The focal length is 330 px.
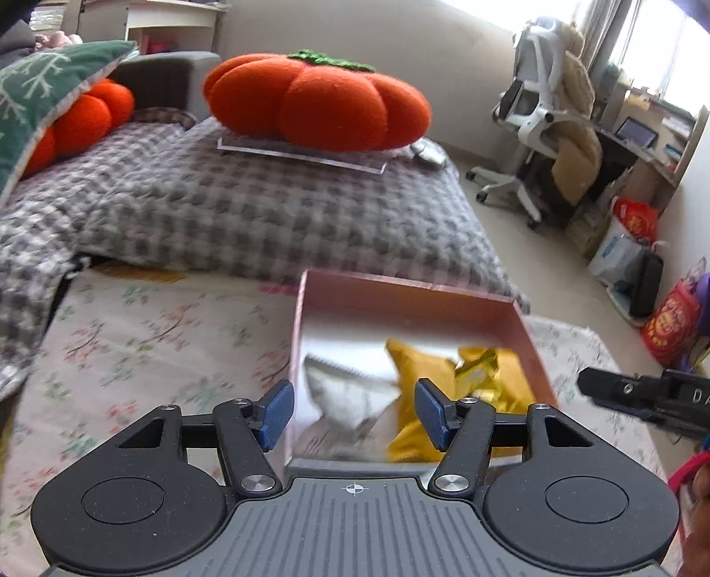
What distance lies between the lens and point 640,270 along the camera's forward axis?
1139mm

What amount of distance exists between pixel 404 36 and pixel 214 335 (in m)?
2.08

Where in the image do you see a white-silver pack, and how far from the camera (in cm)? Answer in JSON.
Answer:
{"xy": [342, 391], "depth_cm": 23.0}

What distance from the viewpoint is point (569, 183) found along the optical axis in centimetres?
135.5

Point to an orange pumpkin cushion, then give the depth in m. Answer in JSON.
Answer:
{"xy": [320, 102], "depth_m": 0.338}

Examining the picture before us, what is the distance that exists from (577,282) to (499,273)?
4.051 feet

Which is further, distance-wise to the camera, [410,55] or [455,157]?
[455,157]

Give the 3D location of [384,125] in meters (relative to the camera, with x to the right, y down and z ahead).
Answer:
(0.035, -0.230, 0.376)

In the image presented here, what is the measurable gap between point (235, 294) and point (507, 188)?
1713mm

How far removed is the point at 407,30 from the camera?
4.767 ft

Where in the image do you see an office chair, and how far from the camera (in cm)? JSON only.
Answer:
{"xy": [541, 124], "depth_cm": 116.4}

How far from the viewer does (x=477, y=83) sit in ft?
5.58

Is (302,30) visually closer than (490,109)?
Yes

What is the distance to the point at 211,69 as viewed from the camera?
532 millimetres

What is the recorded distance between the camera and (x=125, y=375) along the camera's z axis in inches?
9.21

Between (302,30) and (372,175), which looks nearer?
(372,175)

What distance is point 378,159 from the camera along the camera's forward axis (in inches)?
17.14

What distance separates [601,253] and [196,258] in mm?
1798

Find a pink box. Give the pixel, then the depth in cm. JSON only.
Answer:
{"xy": [400, 291], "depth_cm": 34.3}

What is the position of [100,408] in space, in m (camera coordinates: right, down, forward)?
(-0.213, 0.084, 0.206)

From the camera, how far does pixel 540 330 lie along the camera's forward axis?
0.41 meters

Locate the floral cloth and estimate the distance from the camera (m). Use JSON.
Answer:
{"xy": [133, 346], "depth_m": 0.254}

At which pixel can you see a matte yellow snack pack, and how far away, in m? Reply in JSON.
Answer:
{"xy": [417, 369], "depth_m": 0.269}
